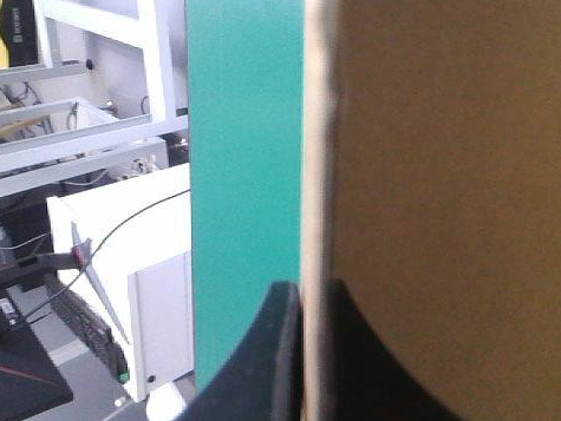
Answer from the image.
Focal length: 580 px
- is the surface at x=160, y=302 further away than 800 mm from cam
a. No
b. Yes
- b
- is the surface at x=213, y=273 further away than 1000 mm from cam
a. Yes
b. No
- b
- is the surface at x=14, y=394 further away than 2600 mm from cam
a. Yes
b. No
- b
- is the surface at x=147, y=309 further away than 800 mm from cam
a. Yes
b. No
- a
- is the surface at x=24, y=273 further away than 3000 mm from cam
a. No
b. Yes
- a
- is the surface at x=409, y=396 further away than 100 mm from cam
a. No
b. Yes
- a
